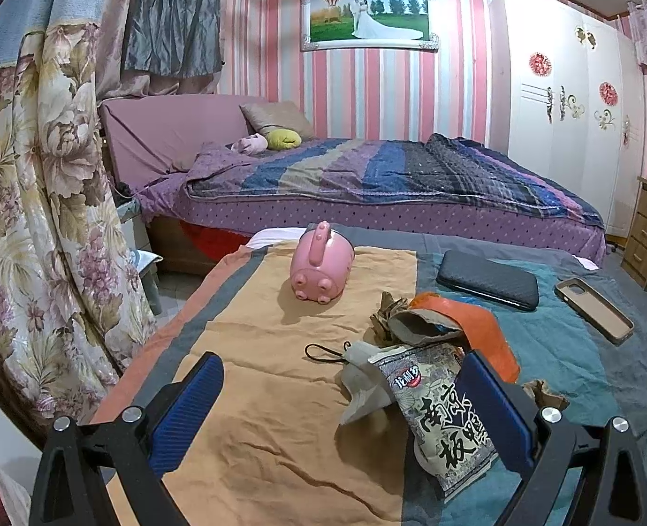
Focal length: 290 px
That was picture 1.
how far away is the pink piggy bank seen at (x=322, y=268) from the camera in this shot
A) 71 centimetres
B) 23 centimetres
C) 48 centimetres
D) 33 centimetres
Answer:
D)
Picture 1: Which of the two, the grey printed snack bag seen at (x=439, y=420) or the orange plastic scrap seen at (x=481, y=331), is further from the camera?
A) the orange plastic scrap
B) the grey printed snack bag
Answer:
A)
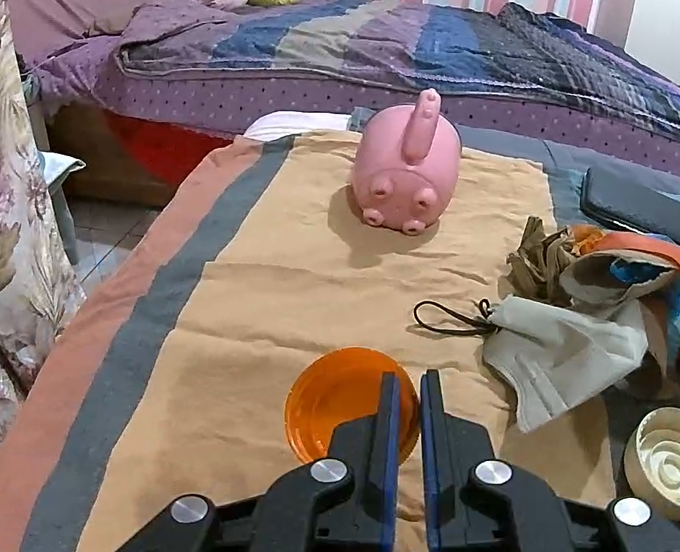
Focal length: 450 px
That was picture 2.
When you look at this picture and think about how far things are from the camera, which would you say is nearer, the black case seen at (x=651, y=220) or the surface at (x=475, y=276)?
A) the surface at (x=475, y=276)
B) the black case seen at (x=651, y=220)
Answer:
A)
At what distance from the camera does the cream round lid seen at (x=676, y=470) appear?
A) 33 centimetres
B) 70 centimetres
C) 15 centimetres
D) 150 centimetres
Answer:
C)
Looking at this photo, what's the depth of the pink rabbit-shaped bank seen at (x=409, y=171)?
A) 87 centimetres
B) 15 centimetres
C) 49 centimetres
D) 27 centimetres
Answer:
D)
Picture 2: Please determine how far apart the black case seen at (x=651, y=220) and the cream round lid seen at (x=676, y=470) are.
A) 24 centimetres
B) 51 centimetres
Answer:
A)
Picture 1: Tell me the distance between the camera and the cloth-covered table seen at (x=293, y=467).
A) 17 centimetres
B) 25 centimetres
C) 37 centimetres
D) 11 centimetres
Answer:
A)
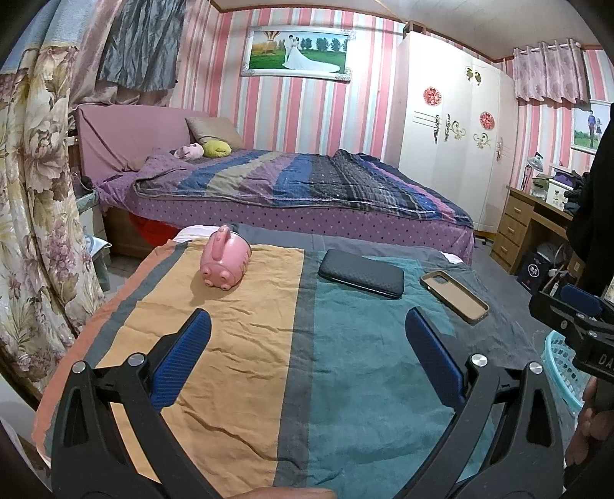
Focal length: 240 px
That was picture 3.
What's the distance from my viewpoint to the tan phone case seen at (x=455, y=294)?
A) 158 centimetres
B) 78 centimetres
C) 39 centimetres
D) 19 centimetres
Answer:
C)
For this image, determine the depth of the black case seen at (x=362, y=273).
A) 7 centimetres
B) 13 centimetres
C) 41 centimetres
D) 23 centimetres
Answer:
C)
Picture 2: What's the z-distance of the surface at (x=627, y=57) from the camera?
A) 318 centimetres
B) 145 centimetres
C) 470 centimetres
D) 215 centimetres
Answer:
B)
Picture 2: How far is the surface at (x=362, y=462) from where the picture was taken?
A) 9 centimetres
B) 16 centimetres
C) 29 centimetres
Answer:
A)
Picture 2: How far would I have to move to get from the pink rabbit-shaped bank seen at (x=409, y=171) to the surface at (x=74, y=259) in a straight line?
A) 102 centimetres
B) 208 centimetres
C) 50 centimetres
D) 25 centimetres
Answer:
C)
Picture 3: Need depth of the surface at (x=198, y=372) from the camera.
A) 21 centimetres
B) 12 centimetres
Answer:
A)
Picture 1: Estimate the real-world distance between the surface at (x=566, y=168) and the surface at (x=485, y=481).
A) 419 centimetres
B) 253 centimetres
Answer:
B)
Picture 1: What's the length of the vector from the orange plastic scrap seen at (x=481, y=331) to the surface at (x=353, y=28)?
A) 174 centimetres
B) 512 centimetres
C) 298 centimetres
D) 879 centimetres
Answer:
C)
